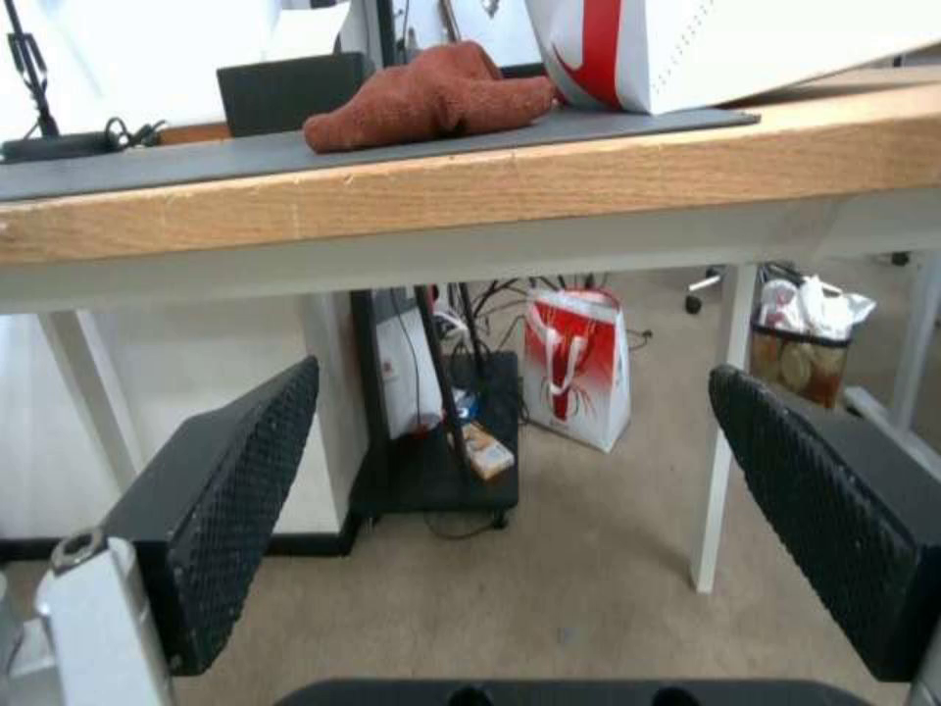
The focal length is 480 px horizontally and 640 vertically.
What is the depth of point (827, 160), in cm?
19.8
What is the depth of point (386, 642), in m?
1.00
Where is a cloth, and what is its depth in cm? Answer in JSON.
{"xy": [452, 91], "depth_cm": 26.5}
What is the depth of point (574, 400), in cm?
146.5
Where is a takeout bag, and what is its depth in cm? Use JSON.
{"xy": [576, 366], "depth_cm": 143.7}
